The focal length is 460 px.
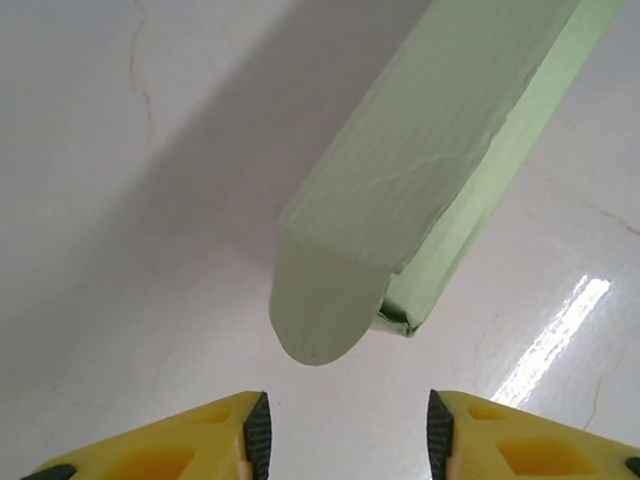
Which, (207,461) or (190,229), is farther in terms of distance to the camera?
(190,229)

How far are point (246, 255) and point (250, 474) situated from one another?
152mm

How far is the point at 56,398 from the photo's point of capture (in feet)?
0.706

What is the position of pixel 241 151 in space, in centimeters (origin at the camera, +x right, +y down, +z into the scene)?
(-3.9, -4.3, 23.0)

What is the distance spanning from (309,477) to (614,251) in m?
0.189

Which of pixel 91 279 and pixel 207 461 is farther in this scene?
pixel 91 279

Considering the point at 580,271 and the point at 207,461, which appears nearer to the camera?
the point at 207,461

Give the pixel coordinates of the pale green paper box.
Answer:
[435,161]

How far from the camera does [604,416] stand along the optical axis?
220 mm

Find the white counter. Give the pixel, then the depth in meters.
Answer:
(106,197), 0.226 meters

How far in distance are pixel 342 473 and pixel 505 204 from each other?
0.153 m

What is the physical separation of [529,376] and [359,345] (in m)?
0.085

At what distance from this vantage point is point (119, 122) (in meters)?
0.231

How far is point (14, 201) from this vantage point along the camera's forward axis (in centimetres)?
22.5

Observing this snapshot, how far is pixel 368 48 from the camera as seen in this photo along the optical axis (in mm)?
238

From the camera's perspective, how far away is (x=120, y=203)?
0.742 ft

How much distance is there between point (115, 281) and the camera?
0.222 metres

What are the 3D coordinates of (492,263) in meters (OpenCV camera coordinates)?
(0.087, 0.012, 0.227)

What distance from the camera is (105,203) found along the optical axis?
0.741 ft
